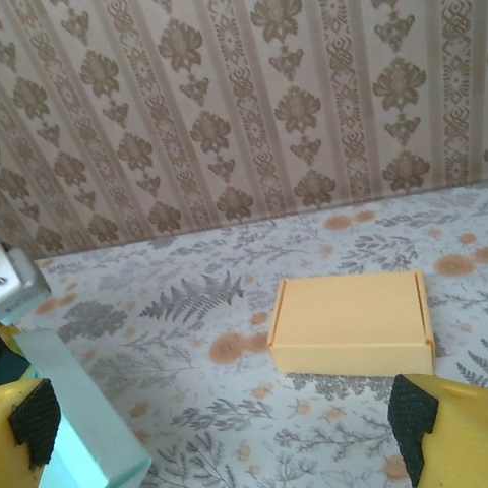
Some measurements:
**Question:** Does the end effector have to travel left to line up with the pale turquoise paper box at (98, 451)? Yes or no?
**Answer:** yes

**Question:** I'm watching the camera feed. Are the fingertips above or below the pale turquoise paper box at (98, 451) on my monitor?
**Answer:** above

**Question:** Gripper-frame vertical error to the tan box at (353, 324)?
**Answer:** down by 163 mm

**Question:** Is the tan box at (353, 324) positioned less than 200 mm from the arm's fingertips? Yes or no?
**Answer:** no

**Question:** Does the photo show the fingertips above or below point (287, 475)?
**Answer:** above

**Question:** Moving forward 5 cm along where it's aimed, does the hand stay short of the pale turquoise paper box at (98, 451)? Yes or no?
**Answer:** yes

